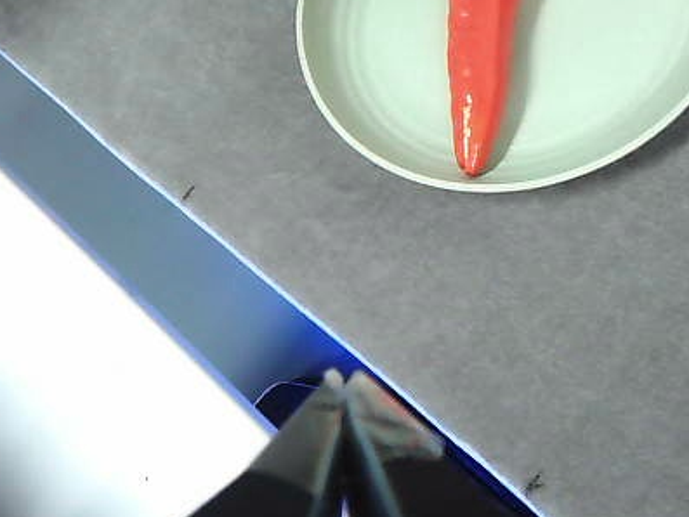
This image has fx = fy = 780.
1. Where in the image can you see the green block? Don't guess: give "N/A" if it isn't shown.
N/A
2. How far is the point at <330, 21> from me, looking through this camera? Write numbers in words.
thirty-nine centimetres
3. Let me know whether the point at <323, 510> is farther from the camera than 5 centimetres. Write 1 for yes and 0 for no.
1
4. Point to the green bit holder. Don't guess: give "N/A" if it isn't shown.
N/A
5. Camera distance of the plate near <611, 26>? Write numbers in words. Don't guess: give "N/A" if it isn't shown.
thirty-five centimetres
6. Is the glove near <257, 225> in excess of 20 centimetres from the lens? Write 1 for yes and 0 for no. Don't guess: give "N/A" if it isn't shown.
N/A
